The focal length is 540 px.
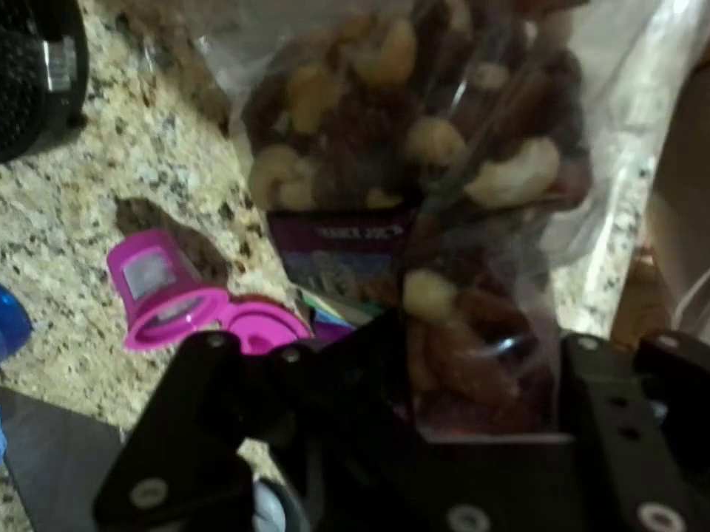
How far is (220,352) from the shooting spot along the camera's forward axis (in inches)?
4.69

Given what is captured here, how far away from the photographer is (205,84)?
23.8 cm

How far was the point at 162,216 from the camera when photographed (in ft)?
0.921

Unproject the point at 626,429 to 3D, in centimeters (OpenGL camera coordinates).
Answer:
(4.4, -2.7, -9.0)

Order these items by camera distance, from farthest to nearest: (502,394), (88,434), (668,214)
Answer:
(668,214) > (88,434) > (502,394)

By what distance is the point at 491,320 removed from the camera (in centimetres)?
11.9

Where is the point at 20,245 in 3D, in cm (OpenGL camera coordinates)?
(-20.9, 1.3, -33.3)

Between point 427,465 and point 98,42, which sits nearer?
point 427,465

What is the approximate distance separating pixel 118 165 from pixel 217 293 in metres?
0.087

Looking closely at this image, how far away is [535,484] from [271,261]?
19.8cm

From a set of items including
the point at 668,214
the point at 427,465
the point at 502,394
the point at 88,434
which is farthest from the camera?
the point at 668,214

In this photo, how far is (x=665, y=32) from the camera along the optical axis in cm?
16.9

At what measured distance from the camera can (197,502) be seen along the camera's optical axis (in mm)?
79

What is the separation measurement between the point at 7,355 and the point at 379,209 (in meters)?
0.337

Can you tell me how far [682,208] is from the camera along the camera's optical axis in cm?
57.3

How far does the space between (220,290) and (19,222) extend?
0.157 meters

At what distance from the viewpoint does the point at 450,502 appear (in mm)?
74

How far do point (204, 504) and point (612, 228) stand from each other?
0.178 metres

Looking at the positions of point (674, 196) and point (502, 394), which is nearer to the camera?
point (502, 394)

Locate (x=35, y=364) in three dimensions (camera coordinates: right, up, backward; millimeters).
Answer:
(-232, -72, -386)

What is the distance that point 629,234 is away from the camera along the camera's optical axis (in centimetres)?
20.7

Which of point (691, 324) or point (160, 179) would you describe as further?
point (691, 324)

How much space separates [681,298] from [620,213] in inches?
12.04
